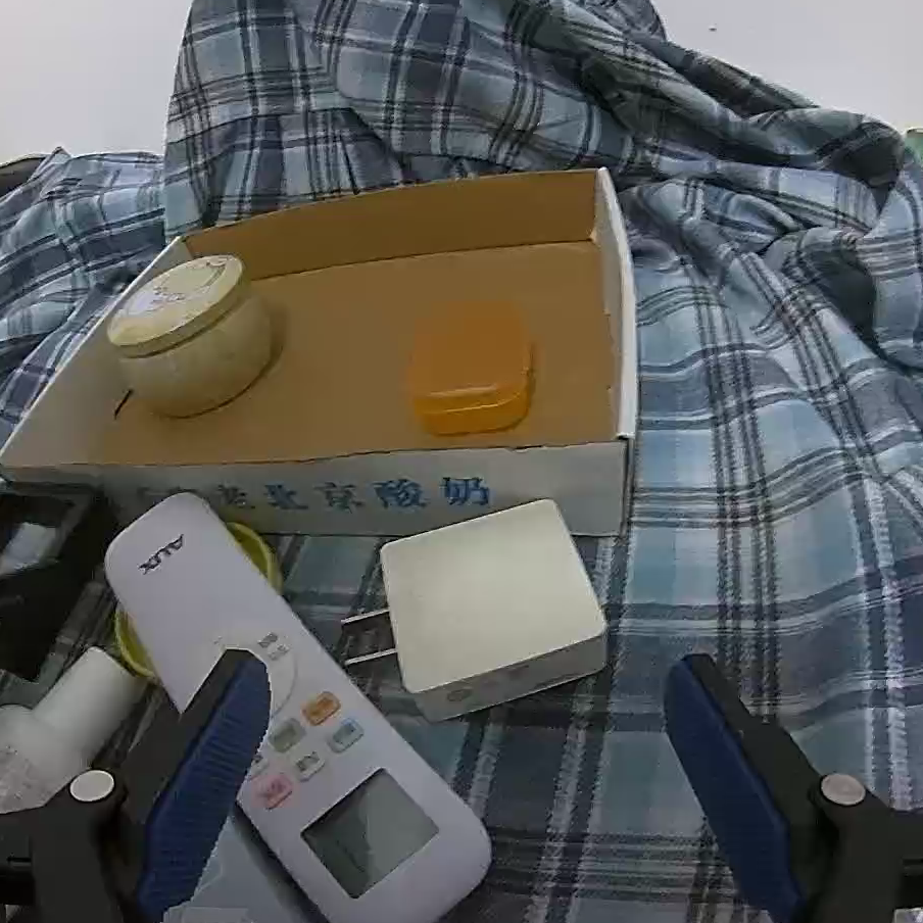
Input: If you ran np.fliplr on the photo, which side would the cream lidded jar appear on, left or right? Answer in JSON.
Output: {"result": "right"}
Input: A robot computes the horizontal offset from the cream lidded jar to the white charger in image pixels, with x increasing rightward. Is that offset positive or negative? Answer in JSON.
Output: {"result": "positive"}
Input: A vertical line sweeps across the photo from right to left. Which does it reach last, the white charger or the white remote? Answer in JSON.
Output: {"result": "the white remote"}
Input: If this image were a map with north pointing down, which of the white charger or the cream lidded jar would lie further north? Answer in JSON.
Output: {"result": "the white charger"}
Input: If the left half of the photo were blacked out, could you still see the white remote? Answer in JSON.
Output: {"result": "no"}
